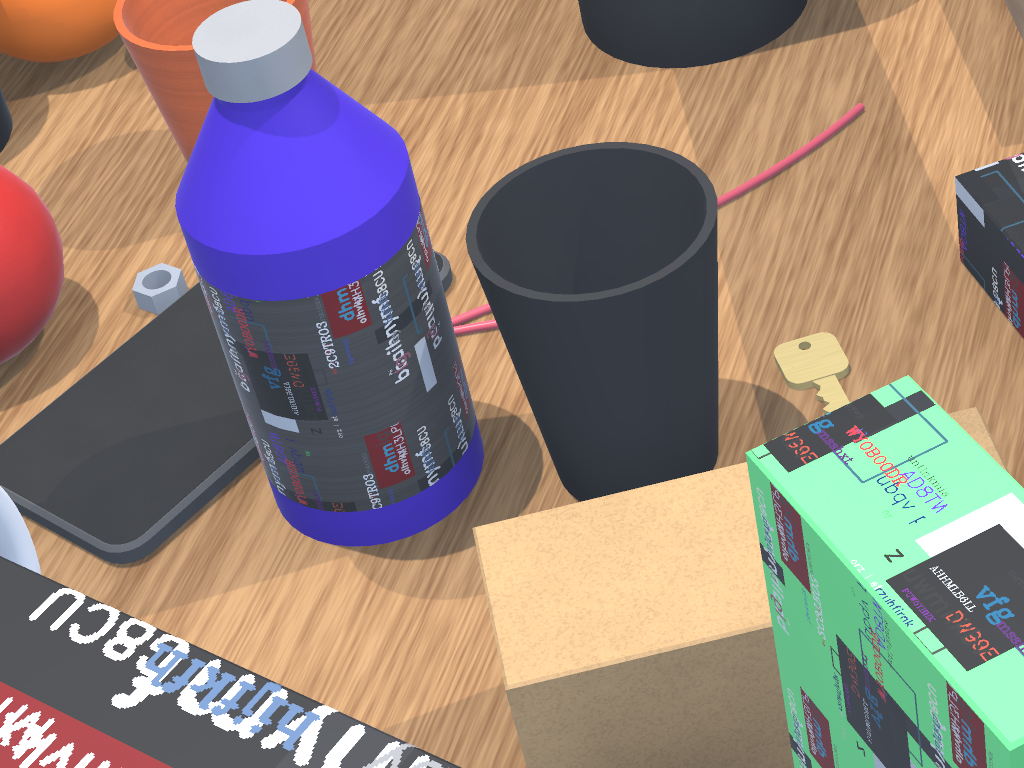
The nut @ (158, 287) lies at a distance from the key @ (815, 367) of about 9 inches.
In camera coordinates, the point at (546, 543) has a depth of 24 inches.
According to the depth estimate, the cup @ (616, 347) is 25 inches from the camera.
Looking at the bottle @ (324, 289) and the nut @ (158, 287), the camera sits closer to the bottle.
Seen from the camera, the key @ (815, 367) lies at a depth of 28 inches.
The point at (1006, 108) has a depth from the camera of 32 inches.
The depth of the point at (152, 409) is 30 inches.
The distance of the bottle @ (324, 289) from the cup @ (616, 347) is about 3 inches.
